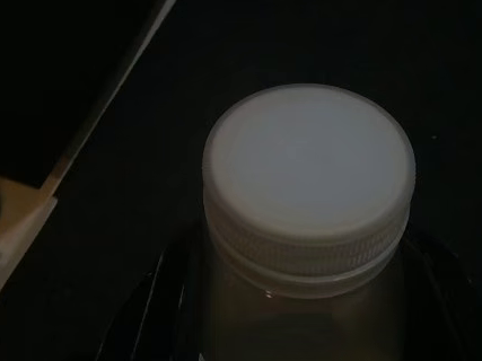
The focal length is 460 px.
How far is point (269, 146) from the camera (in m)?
0.08
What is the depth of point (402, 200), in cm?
7.1
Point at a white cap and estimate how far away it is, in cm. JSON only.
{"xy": [308, 169], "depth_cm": 7.2}
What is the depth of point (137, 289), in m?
0.08
